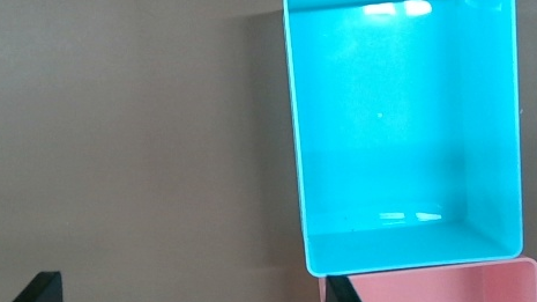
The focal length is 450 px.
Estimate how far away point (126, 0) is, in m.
0.57
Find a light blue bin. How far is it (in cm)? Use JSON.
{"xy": [402, 61], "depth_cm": 56.9}
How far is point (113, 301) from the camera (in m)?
0.60
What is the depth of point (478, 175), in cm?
55.0
